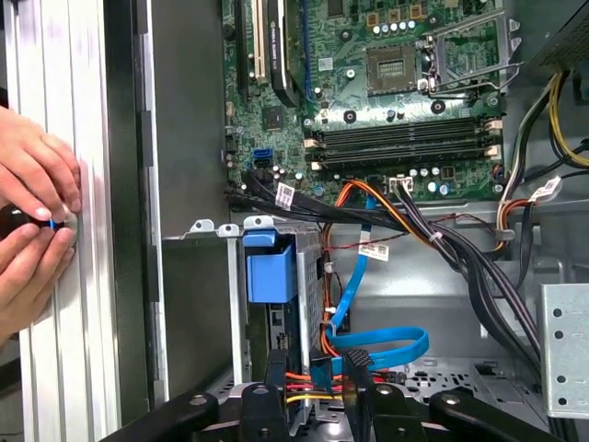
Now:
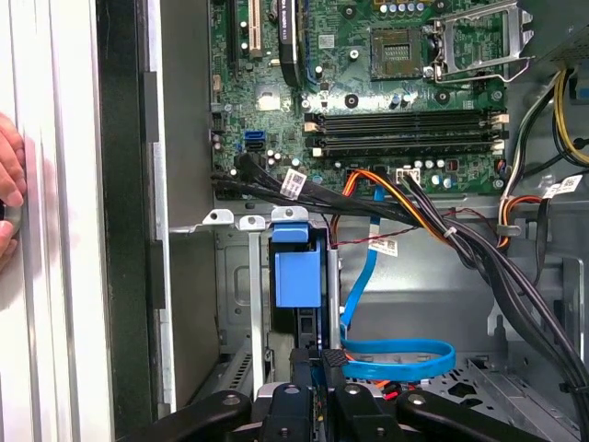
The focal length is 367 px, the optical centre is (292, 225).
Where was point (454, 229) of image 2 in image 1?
[439, 234]
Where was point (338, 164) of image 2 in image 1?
[336, 176]
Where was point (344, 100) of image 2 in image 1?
[343, 117]
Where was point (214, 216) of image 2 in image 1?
[199, 225]
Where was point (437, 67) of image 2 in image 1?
[431, 79]
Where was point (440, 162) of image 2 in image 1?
[435, 170]
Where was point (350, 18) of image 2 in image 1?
[346, 41]
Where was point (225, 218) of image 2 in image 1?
[207, 227]
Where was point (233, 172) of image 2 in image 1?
[243, 187]
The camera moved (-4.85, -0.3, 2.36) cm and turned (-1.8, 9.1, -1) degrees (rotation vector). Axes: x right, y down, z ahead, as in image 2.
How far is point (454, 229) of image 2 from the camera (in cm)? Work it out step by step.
In image 1: (439, 234)
Lens distortion: small
Without the rotation = (439, 234) rotated by (1.8, -9.1, 1) degrees = (375, 224)
Shift in x = 375 − 454 = -79 px
Pixels from centre = 375 − 292 = 83 px
Depth = (focal length × move right − pixels from centre × move ahead) / shift = (367 × (-4.85) − 83 × 2.36) / (-79) = (-1779.95 − 195.88) / (-79) = -1975.83 / (-79) = 25.0 cm
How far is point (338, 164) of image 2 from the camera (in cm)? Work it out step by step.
In image 1: (336, 176)
Lens distortion: small
Without the rotation = (336, 176) rotated by (1.8, -9.1, 1) degrees = (279, 165)
Shift in x = 279 − 338 = -59 px
Pixels from centre = 279 − 292 = -13 px
Depth = (focal length × move right − pixels from centre × move ahead) / shift = (367 × (-4.85) − (-13) × 2.36) / (-59) = (-1779.95 − (-30.68)) / (-59) = -1749.27 / (-59) = 29.6 cm
